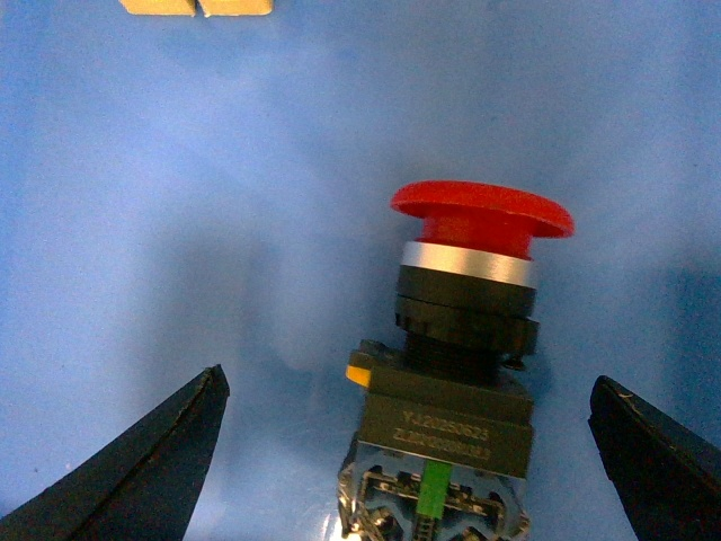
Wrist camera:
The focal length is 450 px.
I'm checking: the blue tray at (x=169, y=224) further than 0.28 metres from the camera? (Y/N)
N

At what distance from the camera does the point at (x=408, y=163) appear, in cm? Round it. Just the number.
12

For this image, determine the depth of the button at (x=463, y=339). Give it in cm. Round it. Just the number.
8

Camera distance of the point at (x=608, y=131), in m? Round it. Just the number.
0.12

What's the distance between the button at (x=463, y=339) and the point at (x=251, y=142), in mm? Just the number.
84

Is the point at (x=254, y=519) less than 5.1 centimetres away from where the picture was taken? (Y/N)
N

